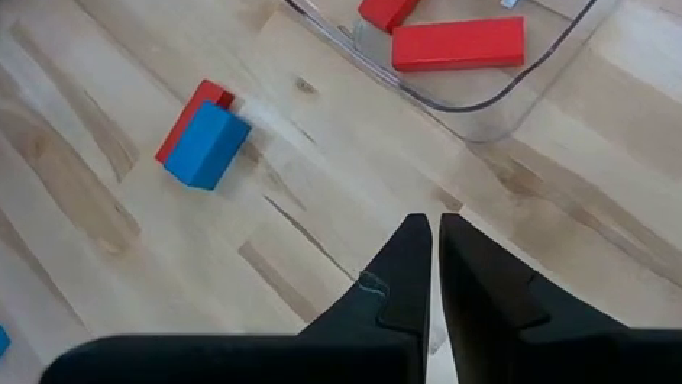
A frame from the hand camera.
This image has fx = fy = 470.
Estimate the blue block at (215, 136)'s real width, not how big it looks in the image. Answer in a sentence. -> It's about 0.040 m across.
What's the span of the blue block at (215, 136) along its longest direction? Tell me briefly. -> close to 0.061 m
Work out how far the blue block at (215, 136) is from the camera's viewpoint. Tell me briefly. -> 0.343 m from the camera.
